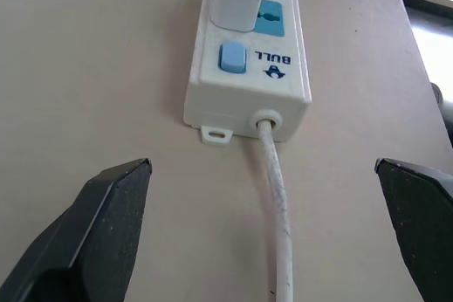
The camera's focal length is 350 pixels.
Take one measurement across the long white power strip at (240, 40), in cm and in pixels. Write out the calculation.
Actual size: about 5.7 cm
Opposite edges: (195, 40), (302, 40)
Apparent size = 302 - 195 = 107 px
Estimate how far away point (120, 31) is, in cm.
21.2
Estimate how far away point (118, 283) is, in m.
0.077
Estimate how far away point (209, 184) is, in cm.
16.6
